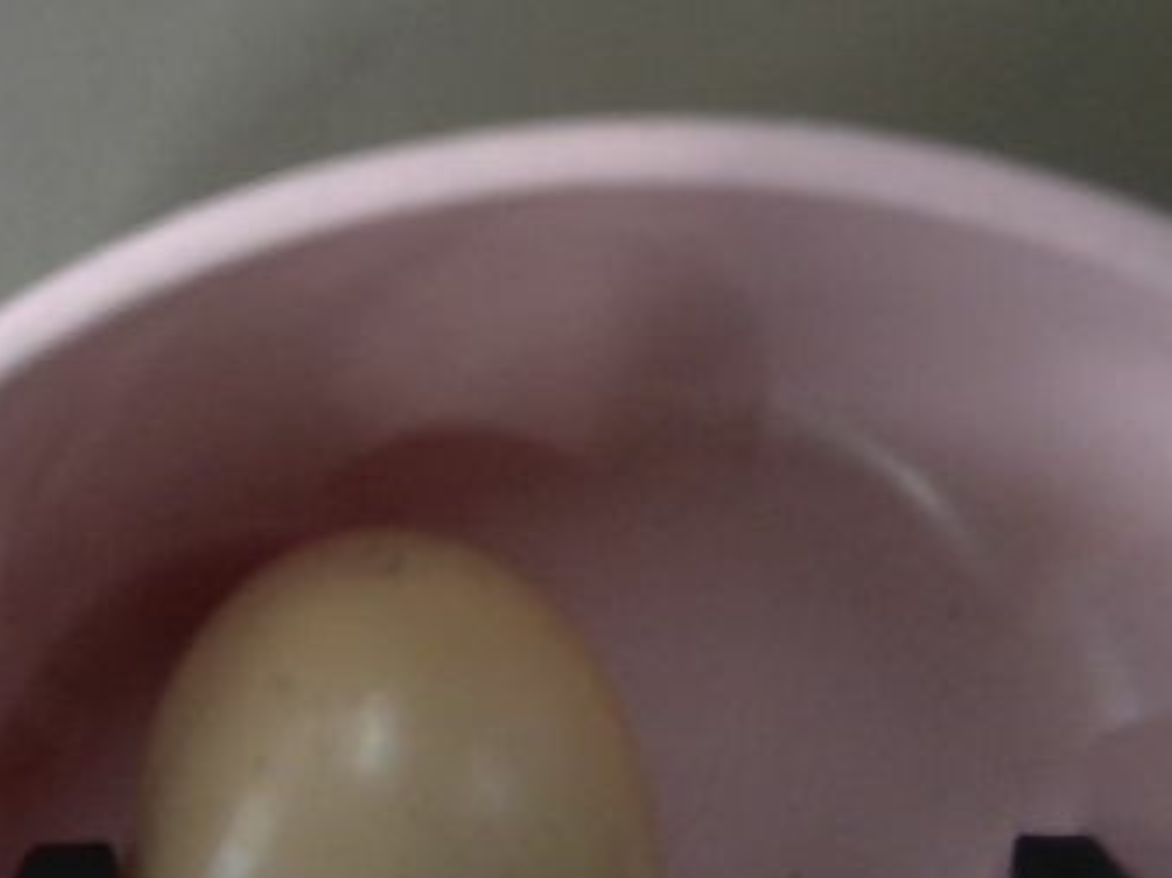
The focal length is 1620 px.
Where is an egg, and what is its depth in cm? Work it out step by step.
Location: (397, 834)
Opposite edges: (138, 839), (655, 839)
Size in pixels = 655 - 138 = 517 px
Physical size ≈ 4.2 cm
Distance = focal length * physical size / size in pixels = 1620 * 4.2 / 517 = 13.2 cm
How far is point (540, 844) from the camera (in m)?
0.125
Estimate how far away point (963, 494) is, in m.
0.134
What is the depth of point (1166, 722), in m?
0.130
